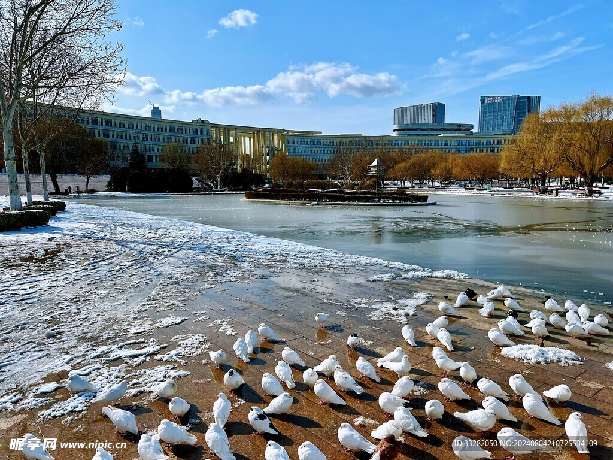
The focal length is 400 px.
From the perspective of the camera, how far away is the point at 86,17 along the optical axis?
1697 centimetres

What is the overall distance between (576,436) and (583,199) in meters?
46.1

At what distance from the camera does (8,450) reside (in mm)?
2826

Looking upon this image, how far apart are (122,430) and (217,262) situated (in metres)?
6.30

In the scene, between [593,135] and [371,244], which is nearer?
[371,244]

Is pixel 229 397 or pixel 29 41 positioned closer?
pixel 229 397

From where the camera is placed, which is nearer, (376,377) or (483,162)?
(376,377)

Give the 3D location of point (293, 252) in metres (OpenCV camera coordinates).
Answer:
(-0.35, 0.58, 10.22)

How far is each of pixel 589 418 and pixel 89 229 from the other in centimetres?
1561

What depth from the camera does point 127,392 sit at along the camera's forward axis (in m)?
3.62

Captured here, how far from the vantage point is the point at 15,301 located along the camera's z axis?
617 cm

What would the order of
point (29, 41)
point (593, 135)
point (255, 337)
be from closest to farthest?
point (255, 337) → point (29, 41) → point (593, 135)

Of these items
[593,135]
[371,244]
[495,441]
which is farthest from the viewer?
[593,135]

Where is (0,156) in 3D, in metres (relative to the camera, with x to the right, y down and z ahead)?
(-37.25, -8.94, 48.53)

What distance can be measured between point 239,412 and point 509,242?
1191cm

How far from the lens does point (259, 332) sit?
480cm

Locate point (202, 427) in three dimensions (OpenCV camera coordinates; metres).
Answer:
(-0.81, 1.54, 3.10)

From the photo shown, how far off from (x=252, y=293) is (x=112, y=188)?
5887 centimetres

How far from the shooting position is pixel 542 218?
21422 mm

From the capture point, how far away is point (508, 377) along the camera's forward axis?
12.7ft

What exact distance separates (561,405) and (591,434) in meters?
0.39

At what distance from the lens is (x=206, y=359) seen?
169 inches

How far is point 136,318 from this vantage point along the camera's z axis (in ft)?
18.1
